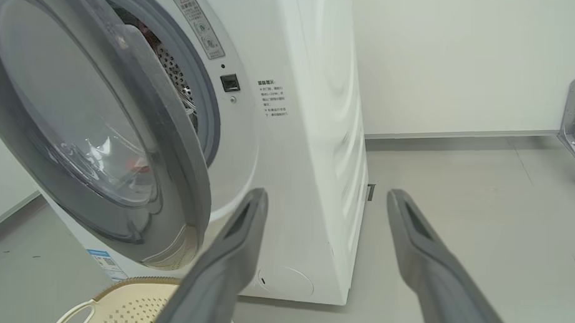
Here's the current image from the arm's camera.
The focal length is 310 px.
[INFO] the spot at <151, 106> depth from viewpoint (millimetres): 276
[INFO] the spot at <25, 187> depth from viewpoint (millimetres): 1118
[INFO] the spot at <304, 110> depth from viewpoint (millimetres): 369
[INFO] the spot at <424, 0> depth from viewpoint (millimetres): 741
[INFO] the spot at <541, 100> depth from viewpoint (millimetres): 741
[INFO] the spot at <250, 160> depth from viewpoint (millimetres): 432
